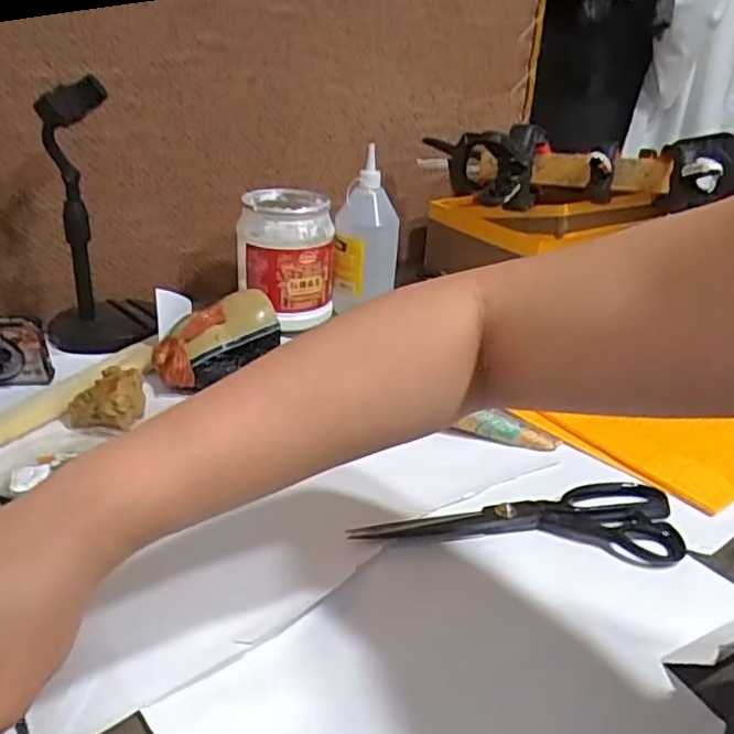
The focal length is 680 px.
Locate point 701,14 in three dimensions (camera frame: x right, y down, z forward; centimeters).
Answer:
(62.7, -66.0, 126.7)

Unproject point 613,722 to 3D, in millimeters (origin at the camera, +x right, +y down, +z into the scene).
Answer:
(131, 189, 360)

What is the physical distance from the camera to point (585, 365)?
305 mm

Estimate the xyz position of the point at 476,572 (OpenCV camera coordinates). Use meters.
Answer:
(0.073, 0.137, 0.450)

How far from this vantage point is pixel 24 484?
0.484 metres

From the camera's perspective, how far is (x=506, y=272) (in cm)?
33.8

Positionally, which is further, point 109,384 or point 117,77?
point 117,77

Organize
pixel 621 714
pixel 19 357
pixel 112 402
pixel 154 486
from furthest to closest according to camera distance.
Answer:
1. pixel 19 357
2. pixel 112 402
3. pixel 621 714
4. pixel 154 486

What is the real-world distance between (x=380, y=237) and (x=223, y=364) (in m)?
0.255

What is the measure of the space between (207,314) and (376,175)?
25.9 cm

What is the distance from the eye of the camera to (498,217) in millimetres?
864

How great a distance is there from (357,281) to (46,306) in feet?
1.225

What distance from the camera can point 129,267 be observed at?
0.854 m

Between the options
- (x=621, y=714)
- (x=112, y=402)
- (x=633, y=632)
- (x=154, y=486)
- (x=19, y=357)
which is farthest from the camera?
(x=19, y=357)

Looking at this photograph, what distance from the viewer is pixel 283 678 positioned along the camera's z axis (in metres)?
0.362

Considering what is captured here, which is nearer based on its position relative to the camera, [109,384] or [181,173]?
[109,384]

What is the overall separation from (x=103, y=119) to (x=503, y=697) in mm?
719

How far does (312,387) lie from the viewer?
0.305m

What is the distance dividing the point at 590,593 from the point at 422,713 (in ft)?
0.483

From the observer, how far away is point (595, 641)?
0.409 meters

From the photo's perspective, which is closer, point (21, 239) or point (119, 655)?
point (119, 655)

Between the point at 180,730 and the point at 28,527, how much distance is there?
0.490 feet

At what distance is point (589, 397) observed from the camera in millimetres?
313
